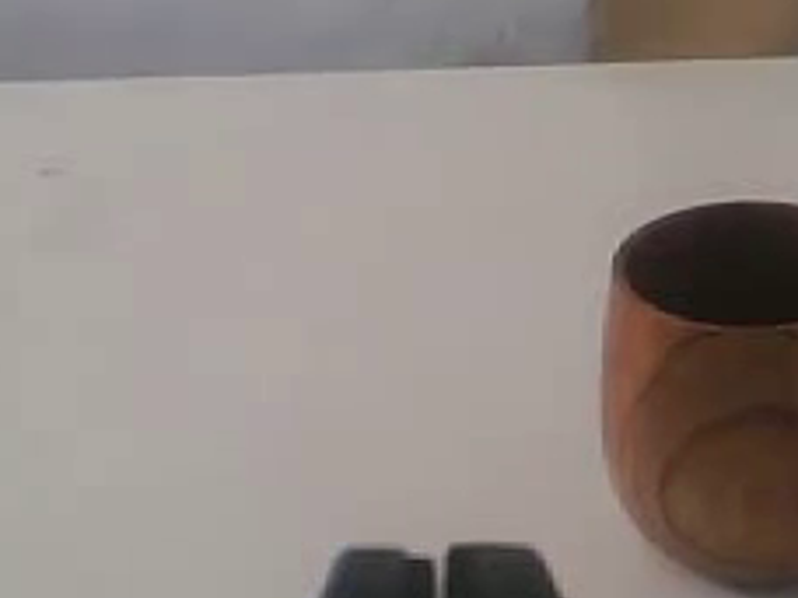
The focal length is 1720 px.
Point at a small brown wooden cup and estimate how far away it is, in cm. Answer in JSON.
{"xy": [750, 368], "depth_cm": 38.8}
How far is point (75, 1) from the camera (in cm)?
80.9
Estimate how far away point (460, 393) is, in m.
0.516
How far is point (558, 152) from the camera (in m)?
0.675
